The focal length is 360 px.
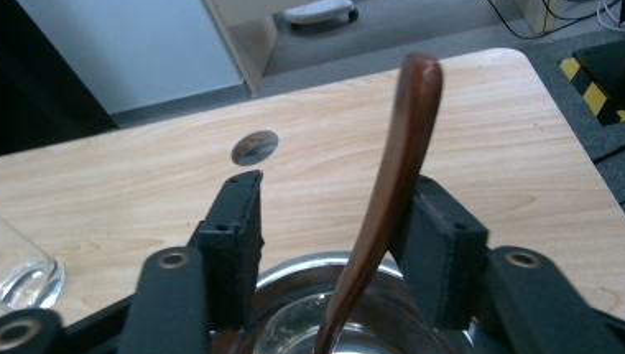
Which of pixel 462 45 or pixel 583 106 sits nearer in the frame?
pixel 583 106

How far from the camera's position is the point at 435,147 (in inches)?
10.91

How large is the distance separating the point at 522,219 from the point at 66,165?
1.636 ft

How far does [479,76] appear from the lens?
12.50 inches

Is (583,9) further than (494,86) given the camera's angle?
Yes

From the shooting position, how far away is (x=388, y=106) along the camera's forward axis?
1.075ft

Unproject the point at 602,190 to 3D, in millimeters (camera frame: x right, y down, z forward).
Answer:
(169, 8, 215)

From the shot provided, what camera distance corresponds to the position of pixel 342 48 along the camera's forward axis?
1649 mm

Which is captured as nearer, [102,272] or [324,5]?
[102,272]

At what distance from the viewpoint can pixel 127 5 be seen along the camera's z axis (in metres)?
1.34

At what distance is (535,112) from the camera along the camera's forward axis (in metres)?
0.27

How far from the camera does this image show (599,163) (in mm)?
908

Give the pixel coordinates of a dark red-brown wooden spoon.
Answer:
(385, 193)

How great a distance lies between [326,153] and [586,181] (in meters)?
0.18

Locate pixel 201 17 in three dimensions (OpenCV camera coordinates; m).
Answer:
(-0.439, -0.631, 1.387)

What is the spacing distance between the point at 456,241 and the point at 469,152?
217 mm

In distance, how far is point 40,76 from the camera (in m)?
1.34

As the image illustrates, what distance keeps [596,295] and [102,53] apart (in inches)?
68.96
